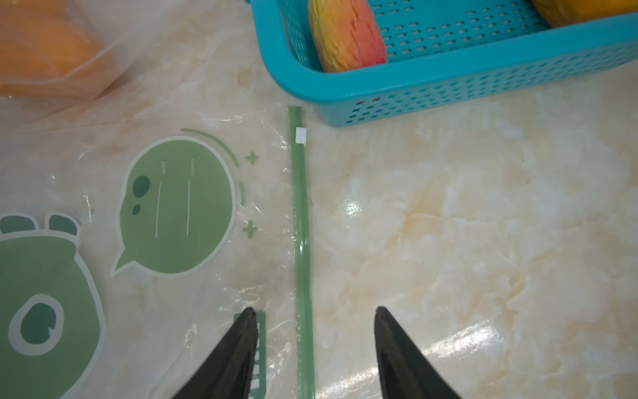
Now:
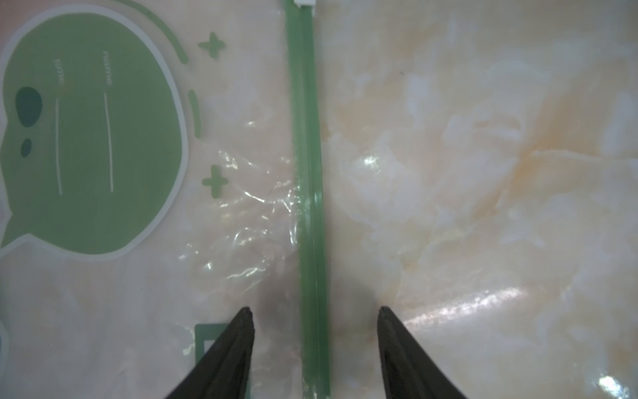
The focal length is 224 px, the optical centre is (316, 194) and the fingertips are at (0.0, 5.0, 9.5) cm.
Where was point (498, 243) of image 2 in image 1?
[399, 261]
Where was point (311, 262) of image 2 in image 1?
[302, 274]
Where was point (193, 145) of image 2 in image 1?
[239, 209]
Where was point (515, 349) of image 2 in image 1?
[411, 319]
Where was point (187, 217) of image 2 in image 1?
[233, 249]
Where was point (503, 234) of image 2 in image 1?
[401, 256]
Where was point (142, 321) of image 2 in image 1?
[199, 313]
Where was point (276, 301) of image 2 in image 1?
[282, 297]
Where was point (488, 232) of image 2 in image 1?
[394, 255]
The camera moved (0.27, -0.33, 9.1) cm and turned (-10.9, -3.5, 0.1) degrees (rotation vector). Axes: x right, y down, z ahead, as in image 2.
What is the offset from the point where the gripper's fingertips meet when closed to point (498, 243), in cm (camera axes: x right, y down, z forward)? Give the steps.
Same point in image 1: (399, 261)
Lens distortion: small
Corrected for the turn = (399, 261) rotated by (10.9, 3.5, -0.1) degrees = (412, 217)
Disparity in x = 412 - 498 = -86 px
Pixels from centre = 412 - 316 = 96 px
Depth = (focal length * move right - pixels from centre * move ahead) / disparity = (224 * 0.27 - 96 * 9.1) / (-86) = (60.48 - 873.6) / (-86) = -813.12 / (-86) = 9.5 cm
Right of the camera ~ 7.7 cm
Down from the camera ~ 1.9 cm
Offset = (right, down, depth) - fingertips = (7.7, 1.9, 9.5) - (0.0, 5.0, 9.5) = (7.7, -3.1, 0.0) cm
Between the fingers? no
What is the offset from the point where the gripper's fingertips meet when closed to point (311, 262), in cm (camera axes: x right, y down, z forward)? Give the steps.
Same point in image 1: (302, 274)
Lens distortion: small, but non-square pixels can throw off triangulation
Depth by eye ~ 10.1 cm
Right of the camera ~ -0.2 cm
Down from the camera ~ 2.9 cm
Offset = (right, down, depth) - fingertips = (-0.2, 2.9, 10.1) - (0.0, 5.0, 9.5) = (-0.2, -2.1, 0.6) cm
Between the fingers? maybe
